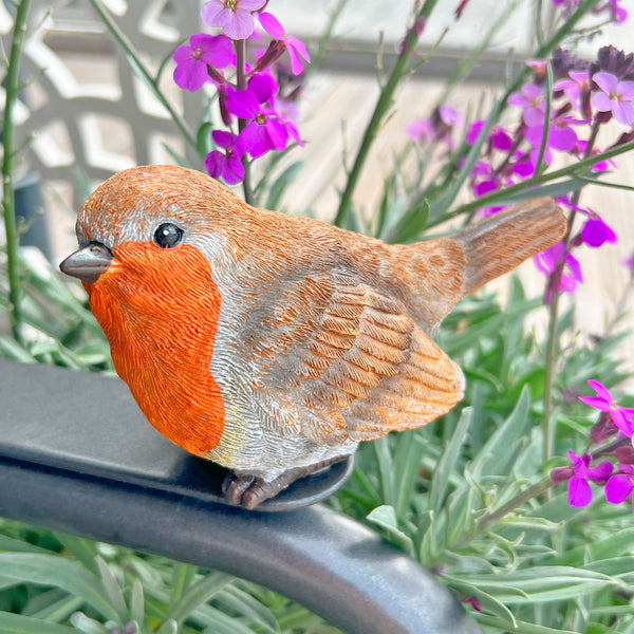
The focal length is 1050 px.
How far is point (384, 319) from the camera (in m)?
0.315
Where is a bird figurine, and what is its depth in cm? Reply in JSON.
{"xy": [280, 321], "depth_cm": 30.0}
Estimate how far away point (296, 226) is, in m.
0.314
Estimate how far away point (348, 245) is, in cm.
32.1
